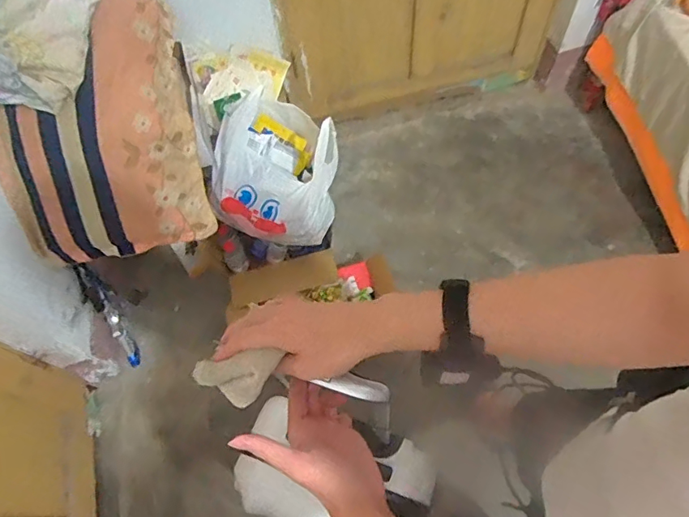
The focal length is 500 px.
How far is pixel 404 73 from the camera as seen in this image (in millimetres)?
1903

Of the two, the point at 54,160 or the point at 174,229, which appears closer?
the point at 54,160

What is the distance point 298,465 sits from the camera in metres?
0.431

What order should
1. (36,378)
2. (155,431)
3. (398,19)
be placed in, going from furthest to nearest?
(398,19)
(155,431)
(36,378)

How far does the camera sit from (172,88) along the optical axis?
4.045ft

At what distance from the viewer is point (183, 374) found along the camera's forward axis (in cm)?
160.3

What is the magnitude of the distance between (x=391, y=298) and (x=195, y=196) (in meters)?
0.933

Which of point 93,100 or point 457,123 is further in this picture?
point 457,123

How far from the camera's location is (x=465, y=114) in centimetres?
198.2

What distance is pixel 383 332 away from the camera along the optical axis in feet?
1.409

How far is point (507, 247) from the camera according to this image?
1691 mm

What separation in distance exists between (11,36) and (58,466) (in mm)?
997

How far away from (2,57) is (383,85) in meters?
1.261

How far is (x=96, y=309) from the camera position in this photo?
141.2cm

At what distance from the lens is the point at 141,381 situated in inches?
60.27

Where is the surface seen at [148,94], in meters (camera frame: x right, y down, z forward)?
(-0.456, -0.383, 1.160)

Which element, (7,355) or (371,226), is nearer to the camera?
(7,355)

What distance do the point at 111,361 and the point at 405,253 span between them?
0.983 meters

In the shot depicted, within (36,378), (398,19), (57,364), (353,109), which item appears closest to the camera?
(36,378)

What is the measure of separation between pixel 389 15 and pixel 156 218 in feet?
3.498

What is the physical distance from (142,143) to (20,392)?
25.05 inches

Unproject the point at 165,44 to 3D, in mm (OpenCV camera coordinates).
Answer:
(-445, -532, 1238)

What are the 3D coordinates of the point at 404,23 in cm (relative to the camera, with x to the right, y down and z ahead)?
(21.2, -82.3, 174.4)
